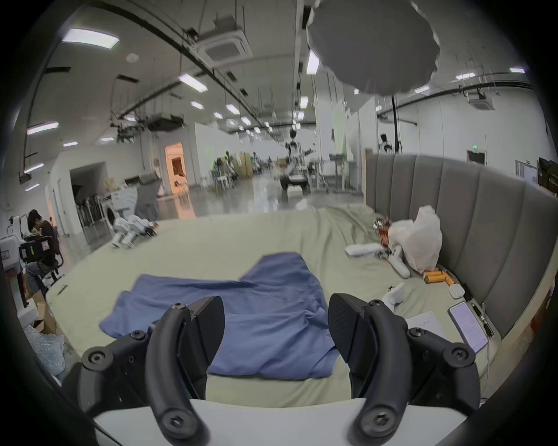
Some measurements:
Q1. Point 345,152 is less than 140 centimeters from camera, true? Return JSON.
A1. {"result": false}

Q2. i need the depth for point 281,267
[cm] Return JSON.
A2. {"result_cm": 48.8}

Q3. Quick check: how far is point 281,267 from point 345,152? [cm] Return JSON.
A3. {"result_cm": 366.2}

Q4. Where along the depth axis is point 404,174, counting from the camera? [cm] Return JSON.
A4. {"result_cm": 57.4}

